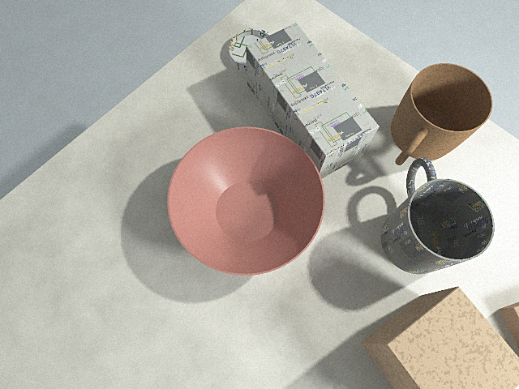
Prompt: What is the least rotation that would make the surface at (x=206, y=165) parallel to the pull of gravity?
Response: roughly 41°

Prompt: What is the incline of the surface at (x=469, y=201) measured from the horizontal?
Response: roughly 90°

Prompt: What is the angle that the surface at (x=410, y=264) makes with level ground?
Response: roughly 89°

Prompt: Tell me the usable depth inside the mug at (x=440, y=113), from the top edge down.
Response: roughly 0.081 m

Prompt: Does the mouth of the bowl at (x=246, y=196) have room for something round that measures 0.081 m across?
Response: yep

